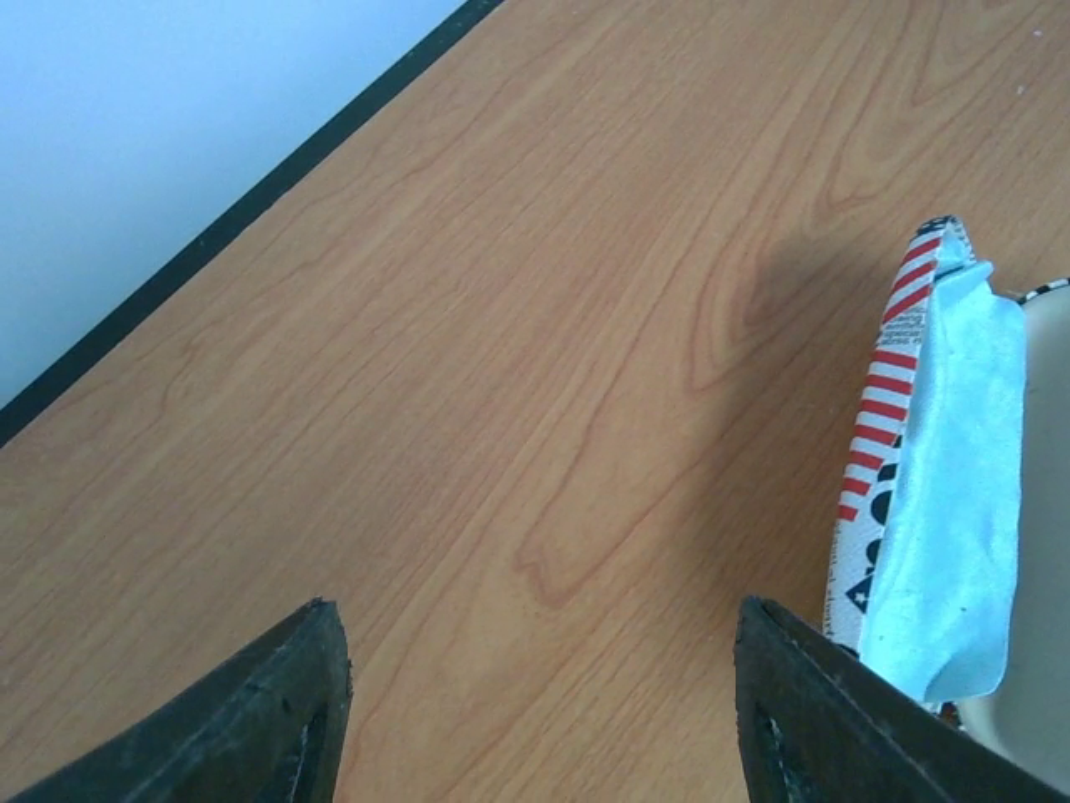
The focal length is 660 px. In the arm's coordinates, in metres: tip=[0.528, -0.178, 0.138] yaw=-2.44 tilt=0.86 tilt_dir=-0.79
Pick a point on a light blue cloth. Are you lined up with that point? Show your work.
Light blue cloth: pixel (942, 598)
Where the gripper would land if lowered vertically: (578, 674)
Error right in the image ≈ 0.109 m
Error up in the image ≈ 0.019 m
Image right, in the arm's axes = (cos(yaw), sin(yaw)) = (cos(-2.44), sin(-2.44)) = (-0.764, -0.645)
Image up, in the arm's axes = (-sin(yaw), cos(yaw)) = (0.645, -0.764)
Move = error right · image right + error up · image up = 0.109 · (-0.764, -0.645) + 0.019 · (0.645, -0.764) = (-0.071, -0.085) m
Target = tip + move = (0.528, -0.178) + (-0.071, -0.085) = (0.457, -0.263) m
Length of the move = √((-0.071)² + (-0.085)²) = 0.111 m
Lined up (within 0.02 m)? 0.111 ≥ 0.02, so no
